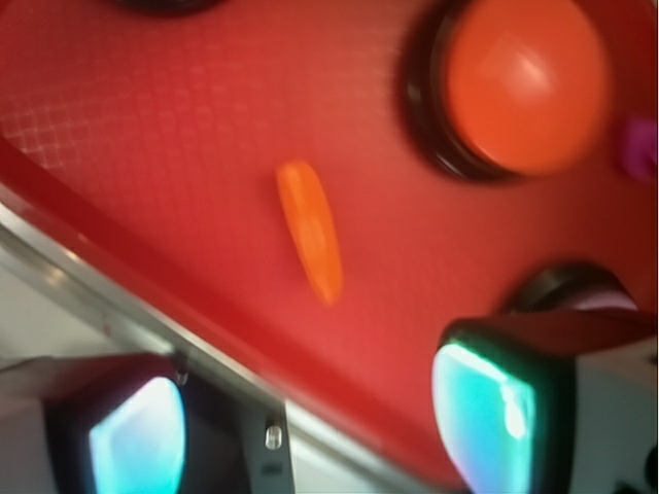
Depth of pixel <422, 336> from the viewer (mm)? A rough figure will do. Answer: 184 mm.
how much deeper in the frame is pixel <335, 426> than pixel <495, 73>
(in mm) A rough figure will do. Answer: 68 mm.
How far is pixel <547, 293> from me, looking through this camera (mm)? A rough figure will do. Answer: 167 mm.
Camera distance of pixel <93, 32> (mm)? A rough figure will do. Answer: 125 mm.
